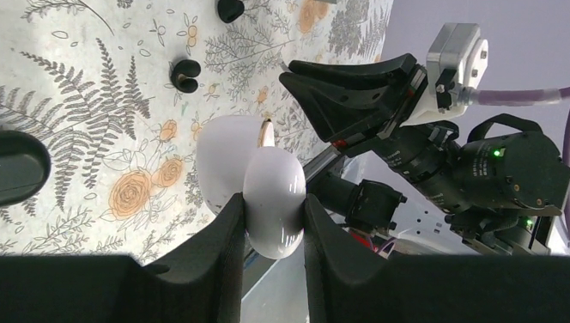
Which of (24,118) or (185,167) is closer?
(24,118)

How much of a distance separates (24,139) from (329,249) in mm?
177

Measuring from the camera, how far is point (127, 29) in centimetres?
23.3

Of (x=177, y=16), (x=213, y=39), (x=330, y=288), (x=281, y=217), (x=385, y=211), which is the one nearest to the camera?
(x=330, y=288)

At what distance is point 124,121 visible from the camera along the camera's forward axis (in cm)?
25.6

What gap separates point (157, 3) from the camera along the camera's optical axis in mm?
246

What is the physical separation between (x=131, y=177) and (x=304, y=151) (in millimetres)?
331

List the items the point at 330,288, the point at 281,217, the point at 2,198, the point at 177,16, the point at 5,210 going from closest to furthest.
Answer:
1. the point at 330,288
2. the point at 281,217
3. the point at 2,198
4. the point at 5,210
5. the point at 177,16

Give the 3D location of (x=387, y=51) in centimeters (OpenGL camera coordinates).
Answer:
(23.2, 25.0, -83.0)

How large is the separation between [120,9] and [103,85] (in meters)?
0.049

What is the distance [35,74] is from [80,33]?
3.4cm

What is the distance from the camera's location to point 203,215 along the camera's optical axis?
38.5cm

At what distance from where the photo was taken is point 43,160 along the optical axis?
7.66 inches

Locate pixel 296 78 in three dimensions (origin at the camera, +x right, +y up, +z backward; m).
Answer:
(0.011, 0.078, -0.345)

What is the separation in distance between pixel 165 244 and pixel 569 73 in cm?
76.7

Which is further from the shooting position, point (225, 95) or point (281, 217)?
point (225, 95)

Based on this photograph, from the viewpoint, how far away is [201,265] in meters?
0.075

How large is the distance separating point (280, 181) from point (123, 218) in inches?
8.10

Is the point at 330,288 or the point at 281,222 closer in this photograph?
the point at 330,288

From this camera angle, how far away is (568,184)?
267 millimetres

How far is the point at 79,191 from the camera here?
0.802ft

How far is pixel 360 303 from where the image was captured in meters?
0.049

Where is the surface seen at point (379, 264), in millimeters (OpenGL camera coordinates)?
(19, -20, -74)
